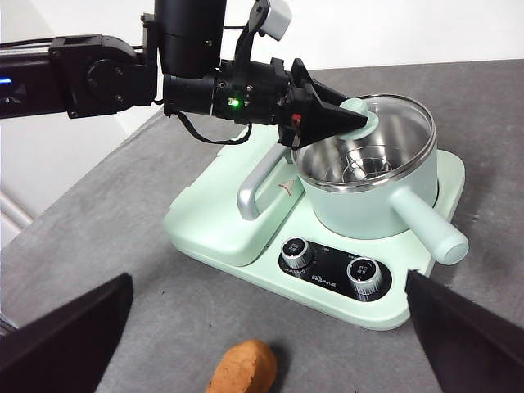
[request] Which image half, right or left, should the arm drop a lid in so it is on the other side from the long side handle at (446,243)?
[reply] Left
[request] Sideways bump of the lid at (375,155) with the gripper: leading edge is right or left, camera view?
[reply] Right
[request] Which direction in the picture, right or left, would the long side handle travel if it were pushed directly toward the gripper?
[reply] Left
[request] In a top-to-bottom list of what's in the photo, would the lid be placed ahead of the long side handle?
[reply] Yes
[request] Rotate the picture 90 degrees anticlockwise: which edge, bottom or top, is the pot at (370,182) now closer to?
[reply] Top
